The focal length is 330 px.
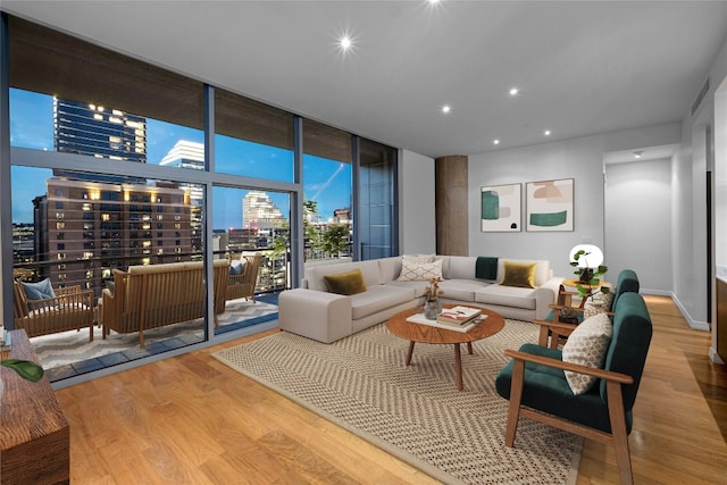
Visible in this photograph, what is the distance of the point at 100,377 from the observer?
2.89 metres

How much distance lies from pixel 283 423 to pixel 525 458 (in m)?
1.45

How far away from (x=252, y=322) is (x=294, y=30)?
327 cm

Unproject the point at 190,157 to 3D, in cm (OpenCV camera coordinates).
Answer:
(-185, -91, 357)

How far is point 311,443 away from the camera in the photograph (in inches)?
78.0

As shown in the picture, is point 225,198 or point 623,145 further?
point 623,145

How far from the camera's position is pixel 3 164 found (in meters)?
2.48

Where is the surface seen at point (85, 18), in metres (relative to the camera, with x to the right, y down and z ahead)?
(-2.09, -1.68, 2.52)

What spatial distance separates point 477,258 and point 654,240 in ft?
11.3

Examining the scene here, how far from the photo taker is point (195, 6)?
7.79ft

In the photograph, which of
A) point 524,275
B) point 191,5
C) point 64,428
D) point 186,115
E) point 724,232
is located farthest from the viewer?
point 524,275

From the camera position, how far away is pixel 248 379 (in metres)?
2.80

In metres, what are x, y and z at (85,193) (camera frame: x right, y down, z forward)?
(-2.42, -0.43, 2.91)

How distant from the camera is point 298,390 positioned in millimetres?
2590

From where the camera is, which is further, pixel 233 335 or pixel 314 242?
pixel 314 242

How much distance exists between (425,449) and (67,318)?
10.4ft

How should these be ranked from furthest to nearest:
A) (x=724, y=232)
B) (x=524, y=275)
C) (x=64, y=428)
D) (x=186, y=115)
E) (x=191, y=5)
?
(x=524, y=275) > (x=186, y=115) > (x=724, y=232) > (x=191, y=5) > (x=64, y=428)

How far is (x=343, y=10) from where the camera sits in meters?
2.42

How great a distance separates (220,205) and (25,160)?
1.62m

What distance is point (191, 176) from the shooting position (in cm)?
353

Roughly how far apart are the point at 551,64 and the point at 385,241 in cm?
383

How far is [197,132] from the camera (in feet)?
12.0

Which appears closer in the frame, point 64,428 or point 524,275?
point 64,428
